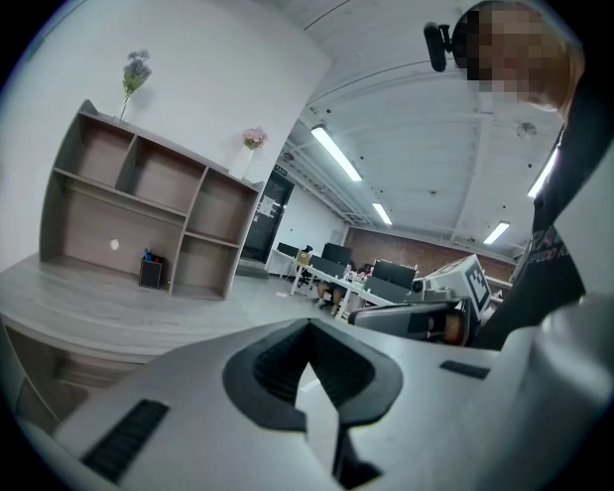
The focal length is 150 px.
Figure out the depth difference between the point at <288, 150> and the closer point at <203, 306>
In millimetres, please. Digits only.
1428

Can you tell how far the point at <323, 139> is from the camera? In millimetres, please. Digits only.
1149

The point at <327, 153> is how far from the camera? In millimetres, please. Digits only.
1771

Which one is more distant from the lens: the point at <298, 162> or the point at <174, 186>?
point at <298, 162>

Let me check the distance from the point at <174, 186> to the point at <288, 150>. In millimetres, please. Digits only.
1809

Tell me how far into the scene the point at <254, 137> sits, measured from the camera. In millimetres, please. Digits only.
403

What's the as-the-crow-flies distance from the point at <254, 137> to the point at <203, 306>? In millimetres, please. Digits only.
527

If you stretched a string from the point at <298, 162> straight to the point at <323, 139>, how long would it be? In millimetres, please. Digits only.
1188

